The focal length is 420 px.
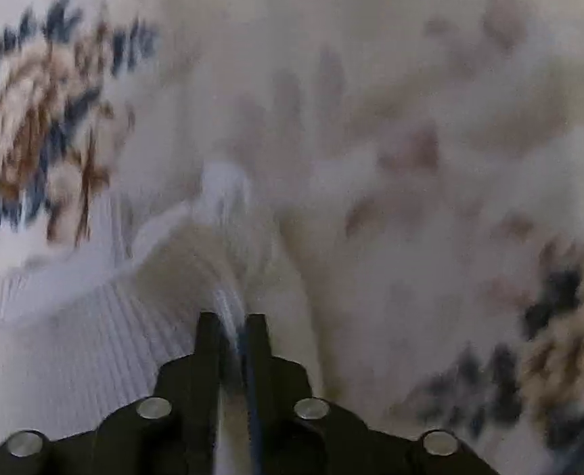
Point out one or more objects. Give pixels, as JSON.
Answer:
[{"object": "white garment", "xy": [72, 322]}]

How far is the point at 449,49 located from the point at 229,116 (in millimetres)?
95

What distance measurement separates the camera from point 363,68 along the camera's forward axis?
152mm

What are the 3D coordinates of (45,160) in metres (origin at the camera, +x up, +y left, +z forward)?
(0.044, 0.139, 0.204)

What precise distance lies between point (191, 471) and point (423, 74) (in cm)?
14.8

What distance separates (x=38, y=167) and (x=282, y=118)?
0.15 m

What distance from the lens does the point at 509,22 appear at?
0.13 m

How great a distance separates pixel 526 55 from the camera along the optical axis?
133mm

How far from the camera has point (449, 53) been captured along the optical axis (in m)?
0.14

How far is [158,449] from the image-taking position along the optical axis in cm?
7.1

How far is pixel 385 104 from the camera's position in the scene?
149mm

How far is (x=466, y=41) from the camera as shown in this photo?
14.0 centimetres

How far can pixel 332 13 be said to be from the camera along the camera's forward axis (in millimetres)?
157

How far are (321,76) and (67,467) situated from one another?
6.06 inches

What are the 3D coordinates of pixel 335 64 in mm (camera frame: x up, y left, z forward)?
(68, -19, 156)
